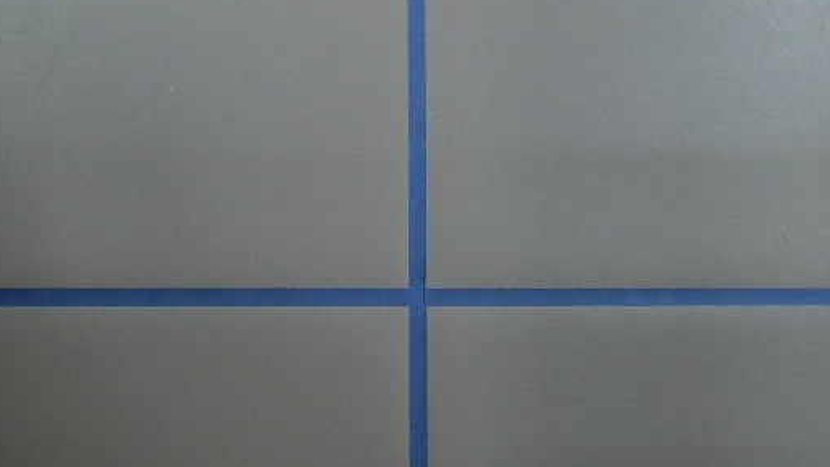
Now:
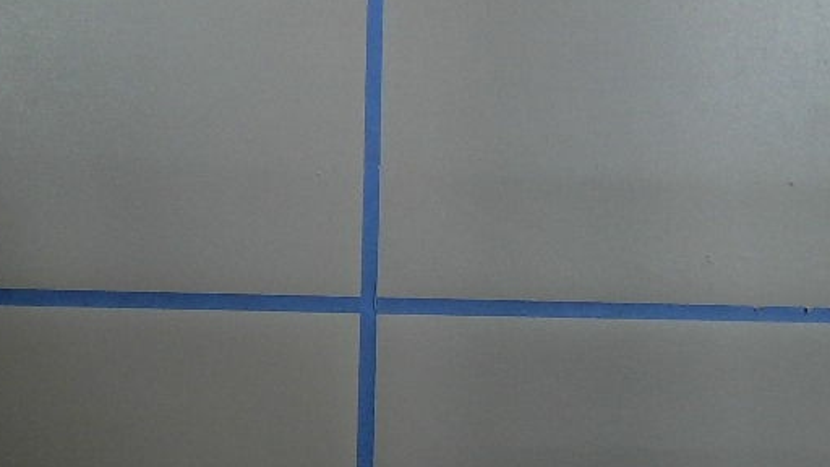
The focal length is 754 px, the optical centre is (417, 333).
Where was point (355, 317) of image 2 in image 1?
[404, 310]
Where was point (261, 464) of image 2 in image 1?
out of view
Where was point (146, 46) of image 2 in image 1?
[165, 14]
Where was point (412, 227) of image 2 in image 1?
[463, 210]
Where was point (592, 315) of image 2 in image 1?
[659, 302]
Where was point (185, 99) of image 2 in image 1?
[210, 74]
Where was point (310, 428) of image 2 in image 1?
[358, 432]
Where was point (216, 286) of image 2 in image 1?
[252, 279]
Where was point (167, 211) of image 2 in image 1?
[196, 199]
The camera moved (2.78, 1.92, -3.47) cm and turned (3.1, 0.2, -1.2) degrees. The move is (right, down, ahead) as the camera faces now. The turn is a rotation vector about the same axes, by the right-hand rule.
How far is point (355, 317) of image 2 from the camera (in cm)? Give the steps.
In image 1: (404, 310)
Lens distortion: small
Without the rotation = (404, 310) rotated by (-3.1, -0.2, 1.2) degrees = (401, 351)
Shift in x = 401 - 355 = 46 px
Pixels from centre = 401 - 417 = -16 px
Depth = (focal length * move right - pixels from centre * move ahead) / shift = (754 * 2.78 - (-16) * (-3.47)) / 46 = (2096.12 - 55.52) / 46 = 2040.6 / 46 = 44.4 cm
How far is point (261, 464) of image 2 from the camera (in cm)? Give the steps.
In image 1: out of view, so can't triangulate
Estimated depth: about 43.4 cm
